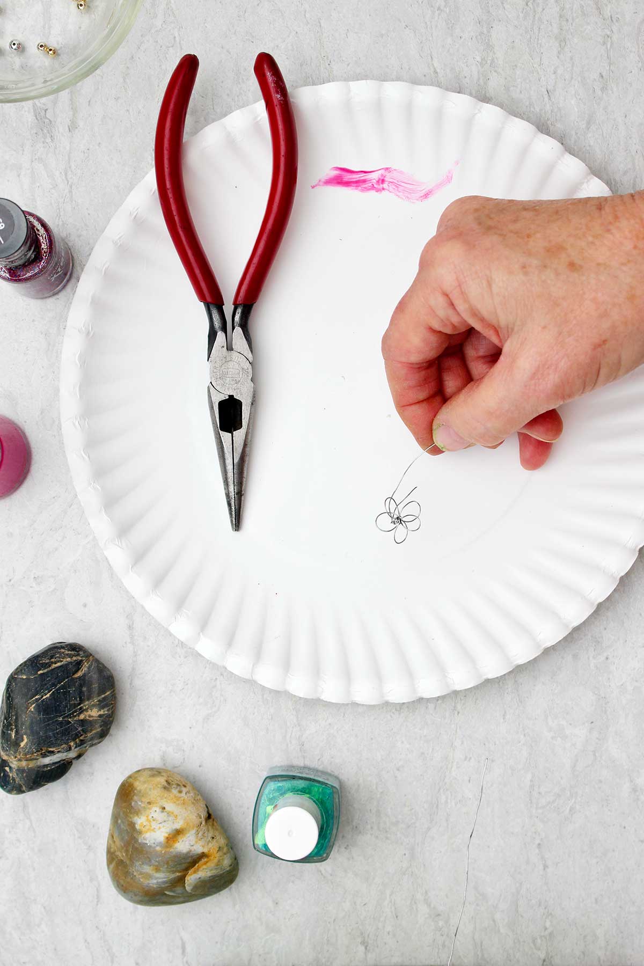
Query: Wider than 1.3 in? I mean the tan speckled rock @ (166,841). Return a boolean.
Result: True
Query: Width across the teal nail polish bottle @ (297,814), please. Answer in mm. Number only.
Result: 30
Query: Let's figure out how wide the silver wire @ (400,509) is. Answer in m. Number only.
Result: 0.013
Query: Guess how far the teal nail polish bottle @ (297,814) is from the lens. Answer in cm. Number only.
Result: 33.5
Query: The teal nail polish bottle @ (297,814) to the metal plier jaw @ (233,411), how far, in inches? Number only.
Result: 5.5
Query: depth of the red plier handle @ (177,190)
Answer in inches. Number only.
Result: 13.4
